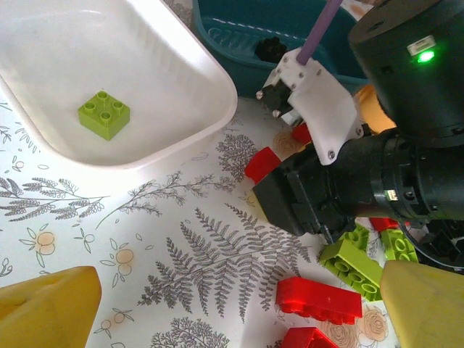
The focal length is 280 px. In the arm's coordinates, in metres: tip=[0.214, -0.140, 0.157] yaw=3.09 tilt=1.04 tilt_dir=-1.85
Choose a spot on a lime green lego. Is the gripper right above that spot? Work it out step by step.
Lime green lego: at (104, 114)
Where the gripper would land: (173, 315)
Error right in the image ≈ -0.080 m
Error up in the image ≈ 0.153 m
Image right, in the arm's axes = (cos(yaw), sin(yaw)) = (cos(3.09), sin(3.09)) = (-0.999, 0.052)
Image up, in the arm's axes = (-sin(yaw), cos(yaw)) = (-0.052, -0.999)
Move = error right × image right + error up × image up = -0.080 × (-0.999, 0.052) + 0.153 × (-0.052, -0.999) = (0.072, -0.157) m
New position = tip + move = (0.214, -0.140) + (0.072, -0.157) = (0.286, -0.297) m
Length of the move = √(0.072² + (-0.157)²) = 0.173 m
Lined up (within 0.02 m)? 0.173 ≥ 0.02, so no
